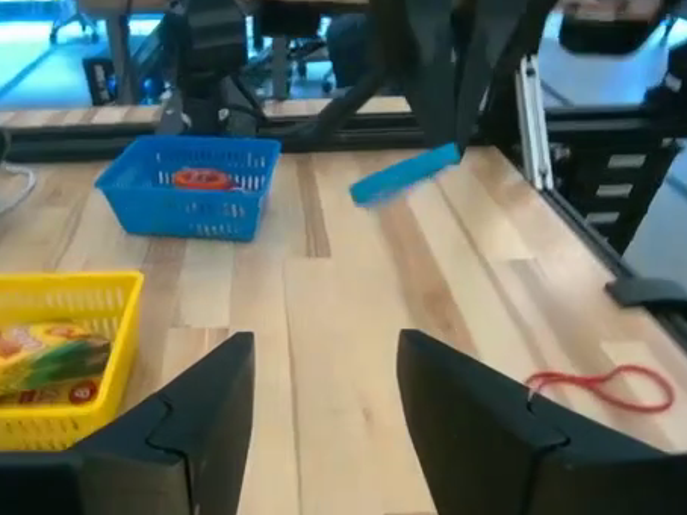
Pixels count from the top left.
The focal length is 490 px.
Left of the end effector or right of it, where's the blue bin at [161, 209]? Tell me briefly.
From what I can see, left.

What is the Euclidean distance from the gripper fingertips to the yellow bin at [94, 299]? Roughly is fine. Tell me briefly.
27 centimeters away.

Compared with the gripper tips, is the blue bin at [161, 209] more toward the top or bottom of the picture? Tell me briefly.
The blue bin at [161, 209] is closer to the top edge than the gripper tips.

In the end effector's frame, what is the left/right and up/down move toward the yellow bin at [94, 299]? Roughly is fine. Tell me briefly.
It's 14 centimeters to the left and 8 centimeters down.

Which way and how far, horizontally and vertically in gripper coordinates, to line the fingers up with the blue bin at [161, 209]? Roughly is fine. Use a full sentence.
It's 12 centimeters to the left and 5 centimeters down in the gripper's frame.

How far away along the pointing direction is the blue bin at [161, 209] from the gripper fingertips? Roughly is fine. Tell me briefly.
Looks like 33 centimeters.

